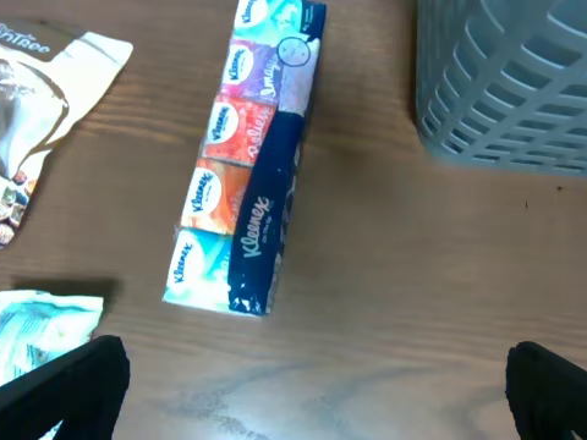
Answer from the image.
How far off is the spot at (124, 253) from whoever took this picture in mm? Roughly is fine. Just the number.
342
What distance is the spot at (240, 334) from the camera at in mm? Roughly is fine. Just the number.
327
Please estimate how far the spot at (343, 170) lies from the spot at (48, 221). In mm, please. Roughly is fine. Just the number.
258
